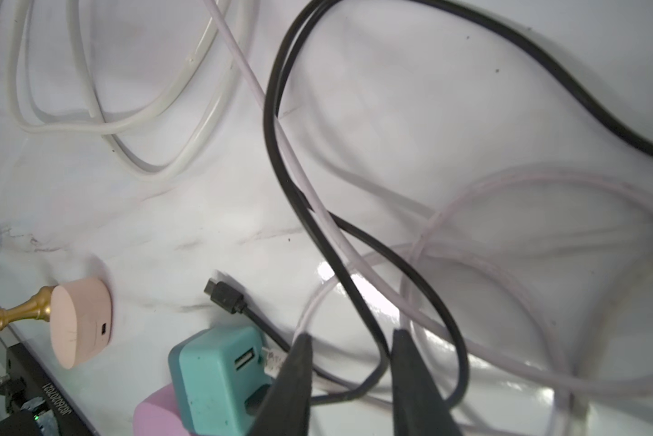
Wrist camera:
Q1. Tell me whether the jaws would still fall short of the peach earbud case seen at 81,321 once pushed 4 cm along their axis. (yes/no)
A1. Yes

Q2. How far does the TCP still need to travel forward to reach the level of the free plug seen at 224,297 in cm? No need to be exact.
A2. 6 cm

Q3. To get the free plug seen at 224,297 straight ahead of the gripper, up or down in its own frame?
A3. Down

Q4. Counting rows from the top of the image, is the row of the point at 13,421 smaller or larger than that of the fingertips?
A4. Larger

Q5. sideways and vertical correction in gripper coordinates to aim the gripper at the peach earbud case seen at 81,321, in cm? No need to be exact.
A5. 19 cm to the left, then 9 cm down

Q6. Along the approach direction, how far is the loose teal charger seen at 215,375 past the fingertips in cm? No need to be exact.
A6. 3 cm

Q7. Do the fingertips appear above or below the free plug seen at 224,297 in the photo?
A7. Below

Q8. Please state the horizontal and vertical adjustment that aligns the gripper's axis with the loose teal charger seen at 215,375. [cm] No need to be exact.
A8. 6 cm to the left, then 5 cm down

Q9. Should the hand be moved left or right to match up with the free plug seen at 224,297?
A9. Left

